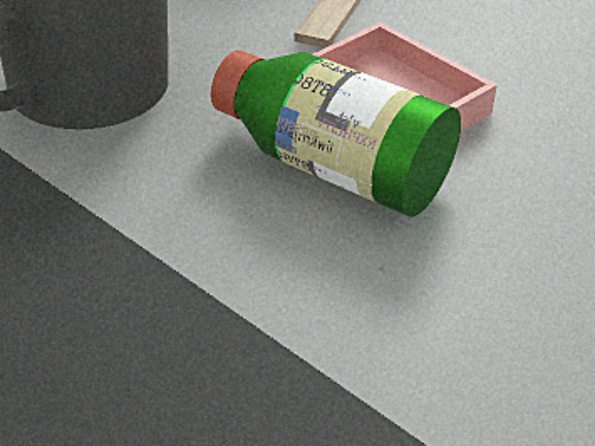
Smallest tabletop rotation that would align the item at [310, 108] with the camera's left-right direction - 34 deg
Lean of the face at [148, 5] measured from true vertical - 1 deg
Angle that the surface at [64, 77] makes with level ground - 88 deg
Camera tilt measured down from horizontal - 41 deg
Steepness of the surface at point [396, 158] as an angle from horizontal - 59 deg
